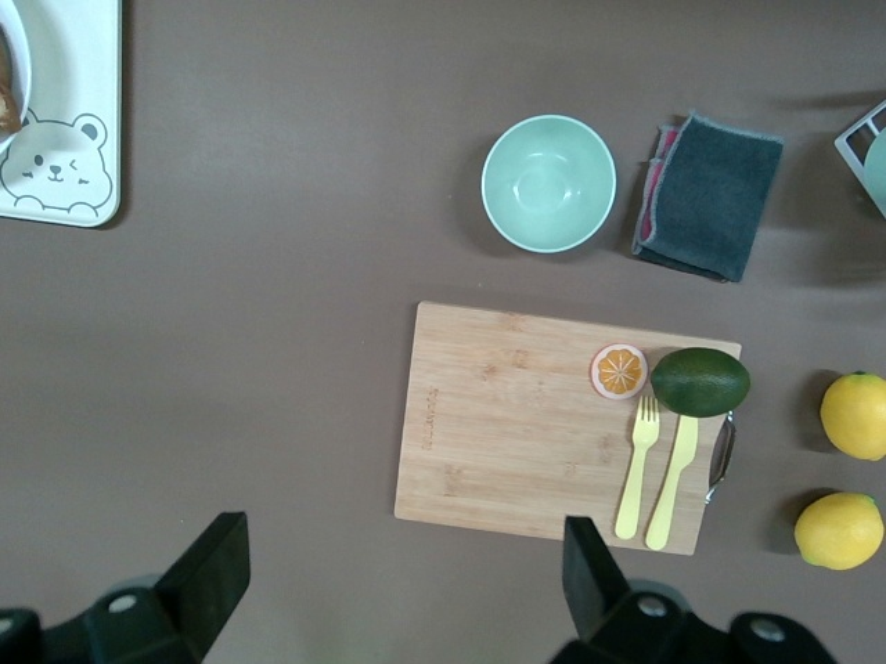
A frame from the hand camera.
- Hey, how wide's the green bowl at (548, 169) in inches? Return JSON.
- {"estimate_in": 4.7}
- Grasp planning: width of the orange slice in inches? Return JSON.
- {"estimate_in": 2.2}
